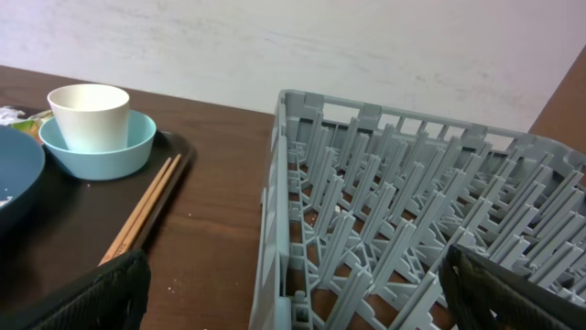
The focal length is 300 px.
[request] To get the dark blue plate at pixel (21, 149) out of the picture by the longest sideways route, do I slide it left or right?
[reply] right
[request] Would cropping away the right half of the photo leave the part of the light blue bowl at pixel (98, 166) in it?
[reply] yes
